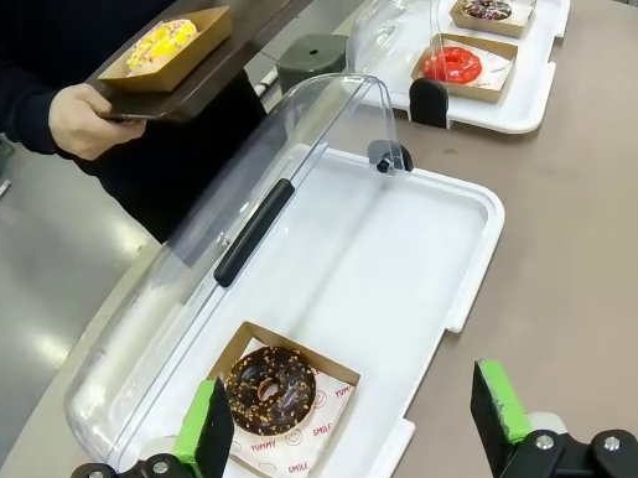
Straight-line distance, point (222, 0) to the chocolate donut seen at (271, 390): 536 mm.
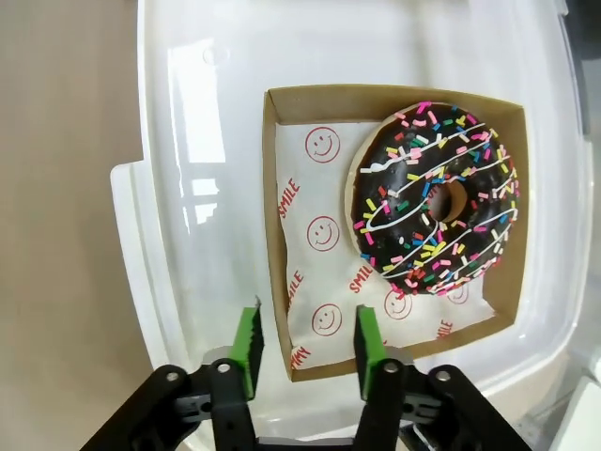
Straight-line distance, point (238, 172) to the cardboard box seen at (272, 189): 20 mm.
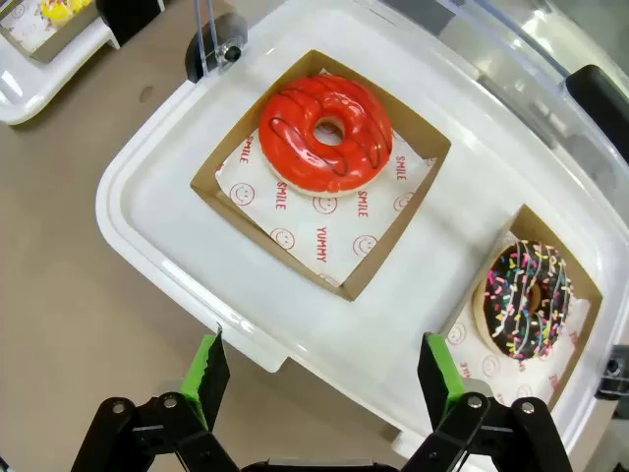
Straight-line distance, point (294, 400) to the red glazed donut seen at (324, 131): 196 mm.
